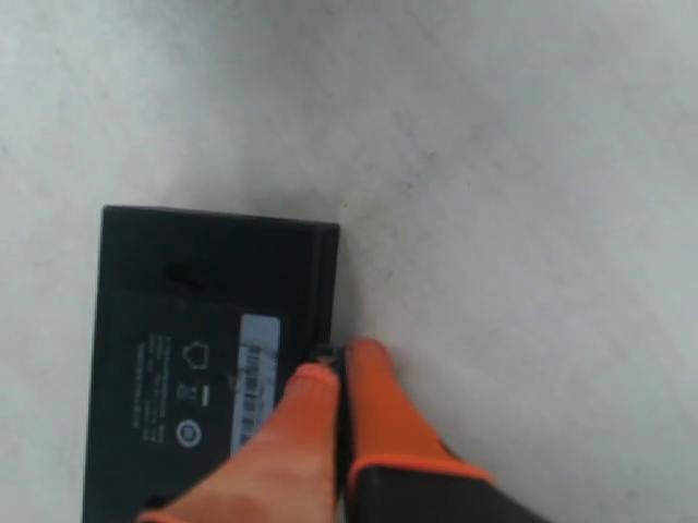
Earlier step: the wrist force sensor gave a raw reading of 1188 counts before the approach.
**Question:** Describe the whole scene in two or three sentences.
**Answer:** A flat black rectangular device with printed markings and a pale barcode sticker lies on a light, slightly marked surface. Orange gripper fingers with dark parts reach in from the bottom of the view, with their tips beside the device's right edge.

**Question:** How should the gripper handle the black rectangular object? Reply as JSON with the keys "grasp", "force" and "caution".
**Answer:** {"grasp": "pinch it by its opposite side edges", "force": "gentle but firm", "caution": "avoid scraping the sticker or dropping it"}

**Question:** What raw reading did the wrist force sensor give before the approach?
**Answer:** 1188 counts

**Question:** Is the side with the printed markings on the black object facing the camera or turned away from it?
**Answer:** Facing the camera

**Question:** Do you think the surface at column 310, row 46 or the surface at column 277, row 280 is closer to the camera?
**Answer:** surface at column 277, row 280

